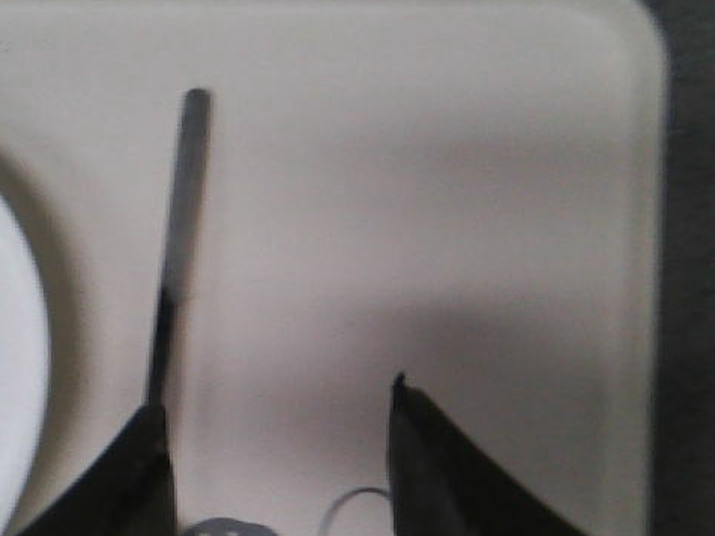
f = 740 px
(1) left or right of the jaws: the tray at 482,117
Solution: right
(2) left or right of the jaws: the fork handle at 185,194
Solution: left
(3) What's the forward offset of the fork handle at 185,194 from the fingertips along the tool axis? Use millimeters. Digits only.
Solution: 135
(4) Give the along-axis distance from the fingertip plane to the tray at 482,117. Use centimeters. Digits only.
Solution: 13.6
